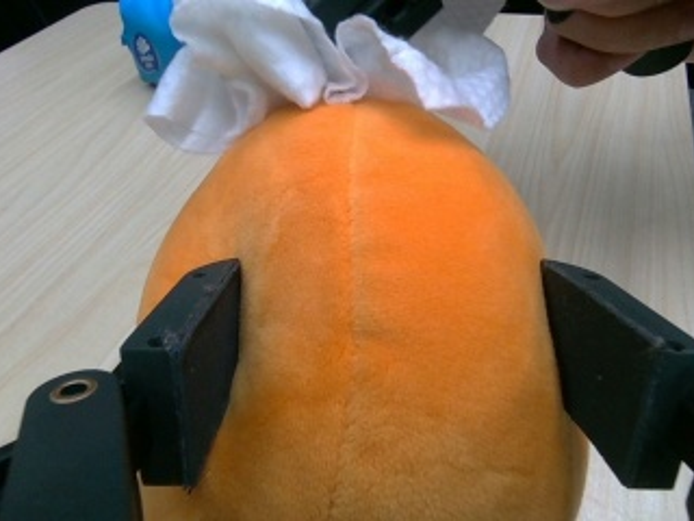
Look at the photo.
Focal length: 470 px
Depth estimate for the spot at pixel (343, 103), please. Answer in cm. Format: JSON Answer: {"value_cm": 11.7}
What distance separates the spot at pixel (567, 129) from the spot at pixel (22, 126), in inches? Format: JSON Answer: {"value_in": 15.2}
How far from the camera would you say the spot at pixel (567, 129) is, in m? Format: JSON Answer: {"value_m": 0.275}
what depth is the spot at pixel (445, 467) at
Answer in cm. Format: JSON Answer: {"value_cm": 7.0}
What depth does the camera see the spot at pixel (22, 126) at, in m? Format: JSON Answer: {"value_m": 0.356}
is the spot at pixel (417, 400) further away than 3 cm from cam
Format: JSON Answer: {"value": true}
